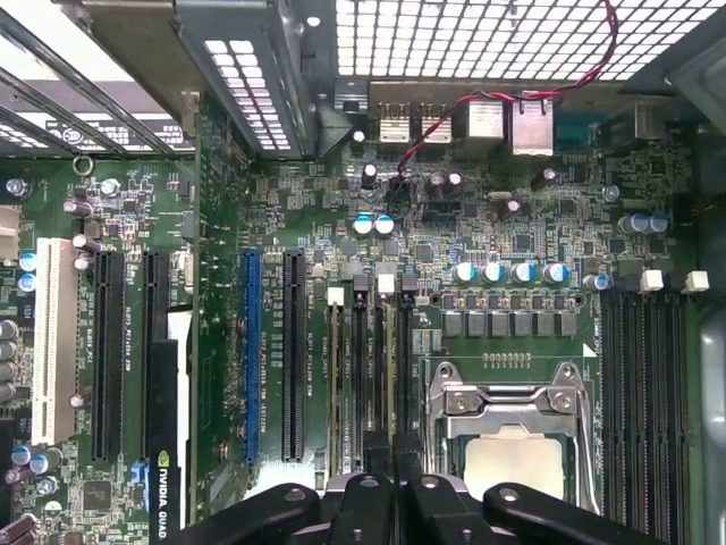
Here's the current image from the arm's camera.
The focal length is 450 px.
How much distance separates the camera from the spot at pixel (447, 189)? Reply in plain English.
Estimated at 7.9 inches.
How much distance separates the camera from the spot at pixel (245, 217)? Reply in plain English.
Estimated at 7.5 inches.
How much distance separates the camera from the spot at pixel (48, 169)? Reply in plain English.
Estimated at 7.9 inches.
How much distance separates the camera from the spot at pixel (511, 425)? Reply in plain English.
Estimated at 7.7 inches.
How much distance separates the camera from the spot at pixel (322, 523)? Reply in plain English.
Estimated at 4.2 inches.
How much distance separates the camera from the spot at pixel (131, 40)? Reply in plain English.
Estimated at 4.2 inches.
